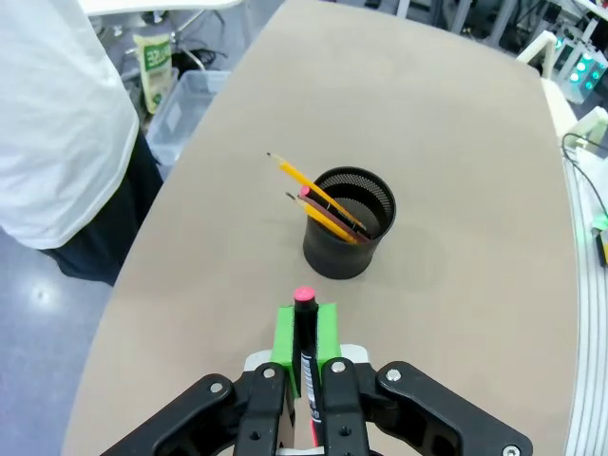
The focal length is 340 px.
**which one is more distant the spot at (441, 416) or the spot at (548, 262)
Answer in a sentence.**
I'd go with the spot at (548, 262).

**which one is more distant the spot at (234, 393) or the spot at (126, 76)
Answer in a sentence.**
I'd go with the spot at (126, 76).

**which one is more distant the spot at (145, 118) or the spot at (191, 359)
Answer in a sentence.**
I'd go with the spot at (145, 118).

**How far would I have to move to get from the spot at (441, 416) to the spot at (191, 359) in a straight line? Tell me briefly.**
Approximately 31.6 centimetres.

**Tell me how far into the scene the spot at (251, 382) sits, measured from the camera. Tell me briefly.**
About 10.5 centimetres from the camera.

